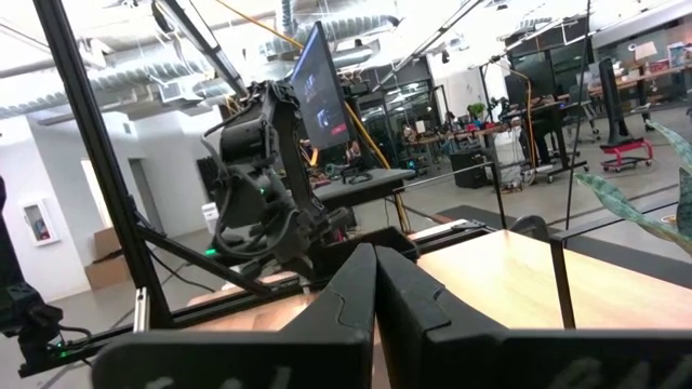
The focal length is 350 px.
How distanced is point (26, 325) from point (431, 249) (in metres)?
0.817

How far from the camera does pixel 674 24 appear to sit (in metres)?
3.859

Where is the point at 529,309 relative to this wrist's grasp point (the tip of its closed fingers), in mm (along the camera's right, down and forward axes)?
(223, 125, 333)

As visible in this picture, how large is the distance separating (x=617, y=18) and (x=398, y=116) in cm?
283.4

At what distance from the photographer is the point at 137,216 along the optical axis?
0.671 meters

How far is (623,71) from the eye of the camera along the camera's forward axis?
417.8 cm

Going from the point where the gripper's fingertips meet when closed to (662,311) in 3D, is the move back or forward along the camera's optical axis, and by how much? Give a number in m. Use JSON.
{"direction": "forward", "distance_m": 0.274}

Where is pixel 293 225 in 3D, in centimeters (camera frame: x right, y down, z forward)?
(-7.1, 4.1, 49.1)

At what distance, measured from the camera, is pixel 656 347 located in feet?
0.120

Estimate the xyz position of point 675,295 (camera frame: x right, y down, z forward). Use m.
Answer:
(0.387, 0.116, 0.407)

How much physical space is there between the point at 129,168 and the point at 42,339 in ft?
14.906

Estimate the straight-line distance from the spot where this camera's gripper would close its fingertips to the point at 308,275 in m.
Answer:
0.445

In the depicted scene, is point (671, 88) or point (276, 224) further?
point (671, 88)

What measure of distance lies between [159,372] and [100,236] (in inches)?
205.52

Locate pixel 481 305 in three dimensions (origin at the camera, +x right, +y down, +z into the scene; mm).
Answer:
(188, 150, 481)

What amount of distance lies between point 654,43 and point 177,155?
19.546 ft

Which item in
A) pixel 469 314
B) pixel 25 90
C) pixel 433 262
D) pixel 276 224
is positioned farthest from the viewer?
pixel 25 90

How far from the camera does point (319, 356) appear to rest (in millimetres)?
36

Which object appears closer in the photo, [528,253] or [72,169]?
[528,253]

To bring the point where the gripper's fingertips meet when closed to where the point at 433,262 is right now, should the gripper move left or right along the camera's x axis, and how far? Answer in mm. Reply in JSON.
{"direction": "right", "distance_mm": 157}

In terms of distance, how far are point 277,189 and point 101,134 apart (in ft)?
1.279

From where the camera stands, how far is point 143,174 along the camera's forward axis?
15.397 feet

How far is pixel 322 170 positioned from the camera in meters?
1.408

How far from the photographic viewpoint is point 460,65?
15.292 feet

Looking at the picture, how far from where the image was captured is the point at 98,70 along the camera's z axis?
3428 mm

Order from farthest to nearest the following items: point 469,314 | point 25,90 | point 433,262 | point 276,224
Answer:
point 25,90, point 433,262, point 276,224, point 469,314

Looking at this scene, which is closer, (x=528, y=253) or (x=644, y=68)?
(x=528, y=253)
